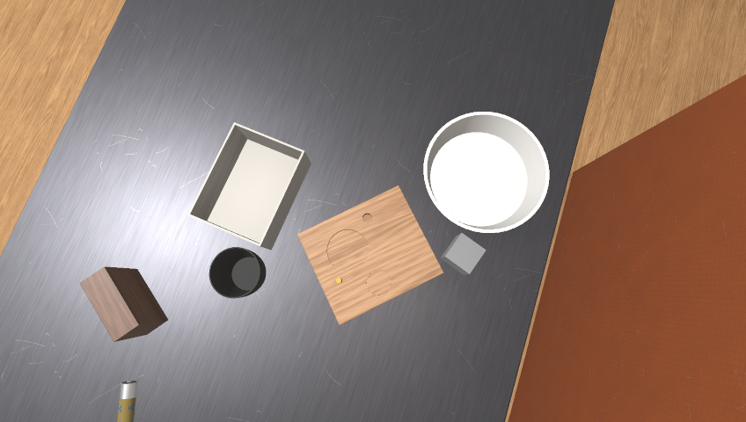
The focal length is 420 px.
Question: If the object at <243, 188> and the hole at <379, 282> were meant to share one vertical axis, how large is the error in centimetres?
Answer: 16.6

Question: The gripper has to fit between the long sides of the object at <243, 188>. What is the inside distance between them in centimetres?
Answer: 7.6

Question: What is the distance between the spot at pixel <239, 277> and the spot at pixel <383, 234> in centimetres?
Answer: 15.9

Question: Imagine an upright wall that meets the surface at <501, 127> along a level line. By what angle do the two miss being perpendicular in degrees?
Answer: 76

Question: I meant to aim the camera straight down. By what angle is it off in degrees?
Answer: 10

